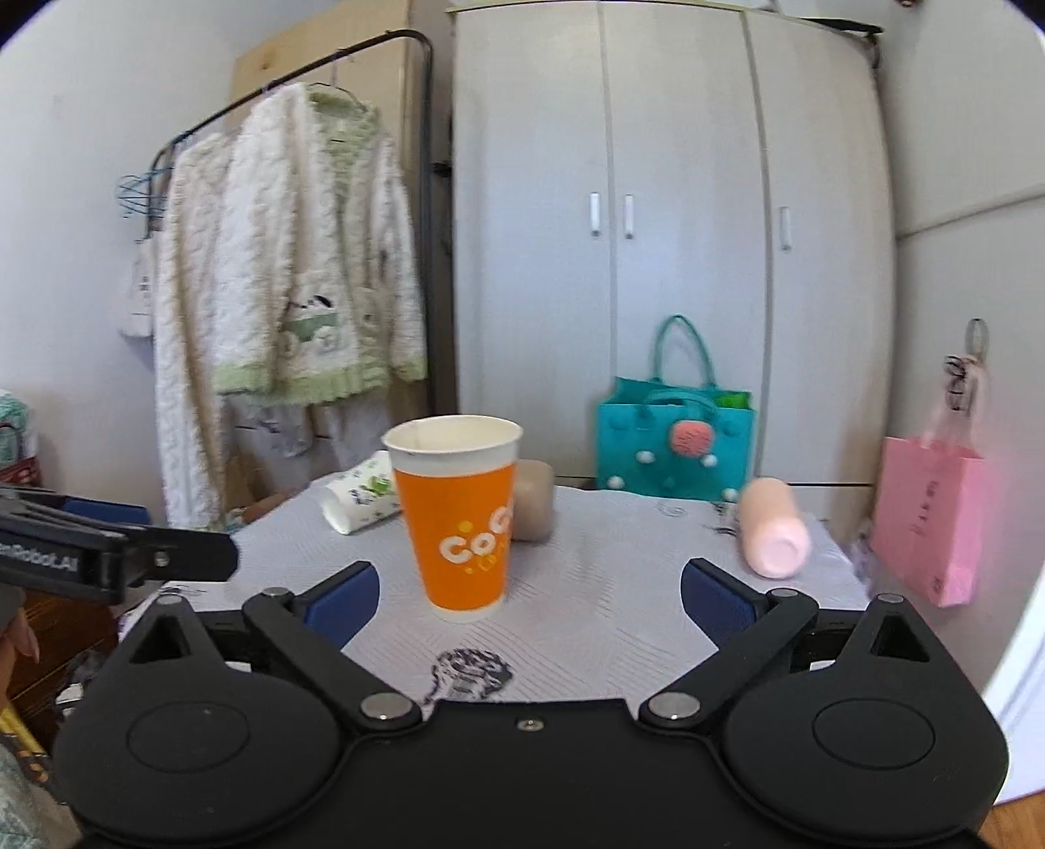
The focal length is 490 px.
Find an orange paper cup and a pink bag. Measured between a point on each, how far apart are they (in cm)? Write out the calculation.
Orange paper cup: at (455, 464), depth ≈ 28.3 cm
Pink bag: at (931, 505), depth ≈ 65.9 cm
Offset in the image plane ≈ 78.1 cm
Depth offset = 65.9 - 28.3 = 37.6 cm
Total distance = √(offset in the image plane² + depth offset²) = √(78.1² + 37.6²) = 86.7 cm
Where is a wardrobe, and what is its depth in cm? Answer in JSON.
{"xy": [651, 160], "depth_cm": 88.5}
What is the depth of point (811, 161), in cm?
81.4
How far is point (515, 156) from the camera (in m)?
0.925
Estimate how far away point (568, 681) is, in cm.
27.4
